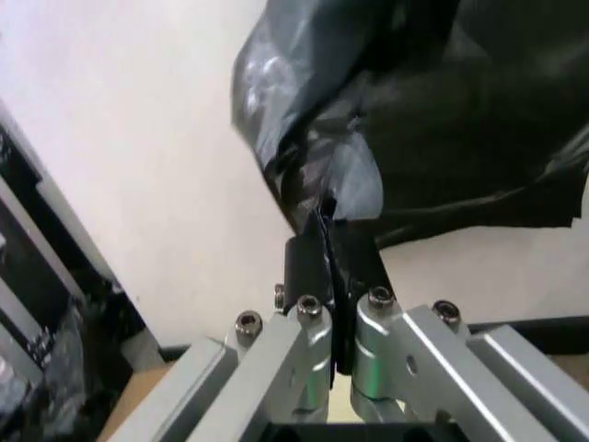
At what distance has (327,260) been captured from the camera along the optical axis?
11.1cm

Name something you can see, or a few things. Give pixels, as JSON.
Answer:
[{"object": "bag", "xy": [433, 119]}]

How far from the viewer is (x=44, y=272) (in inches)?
39.63

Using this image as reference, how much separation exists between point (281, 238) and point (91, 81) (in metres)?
0.39

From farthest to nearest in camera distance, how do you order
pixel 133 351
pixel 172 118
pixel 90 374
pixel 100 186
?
1. pixel 133 351
2. pixel 90 374
3. pixel 100 186
4. pixel 172 118

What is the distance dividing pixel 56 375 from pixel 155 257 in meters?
0.44

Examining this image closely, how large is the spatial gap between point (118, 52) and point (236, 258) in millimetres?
317

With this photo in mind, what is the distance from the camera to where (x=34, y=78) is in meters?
0.56

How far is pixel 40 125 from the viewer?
60.8 centimetres

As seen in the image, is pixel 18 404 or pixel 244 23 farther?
pixel 18 404

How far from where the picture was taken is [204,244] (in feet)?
1.89

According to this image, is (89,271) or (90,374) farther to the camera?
(89,271)

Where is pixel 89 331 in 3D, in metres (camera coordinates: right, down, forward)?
(-0.585, 0.237, 0.868)

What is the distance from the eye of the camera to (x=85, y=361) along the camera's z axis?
0.81 meters

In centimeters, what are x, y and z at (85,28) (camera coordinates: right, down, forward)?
(-32.5, -23.3, 47.0)

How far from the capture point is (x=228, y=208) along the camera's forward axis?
51.6 centimetres

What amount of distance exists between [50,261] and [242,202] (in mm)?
919

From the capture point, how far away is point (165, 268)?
65.8 centimetres
